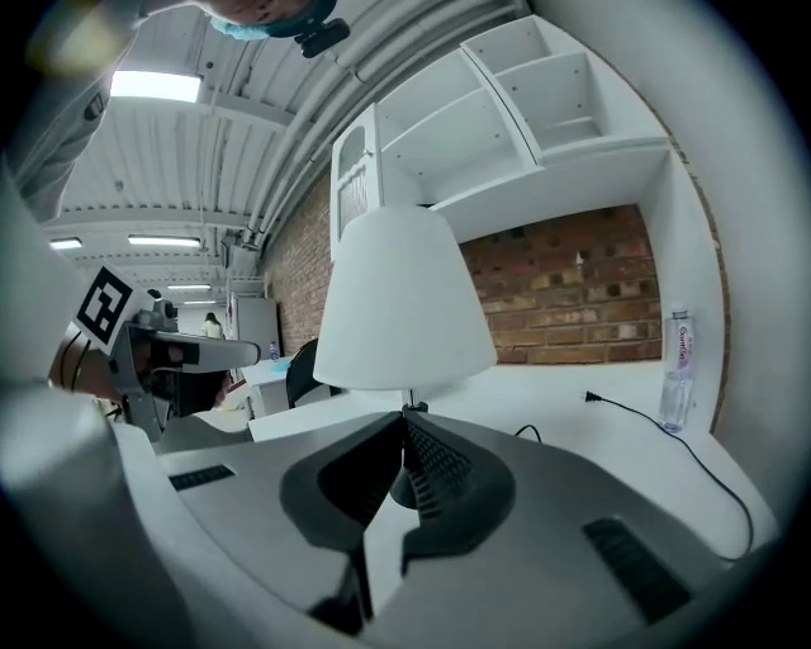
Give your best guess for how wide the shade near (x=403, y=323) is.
about 14.7 centimeters
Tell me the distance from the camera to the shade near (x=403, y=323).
about 15.0 centimeters
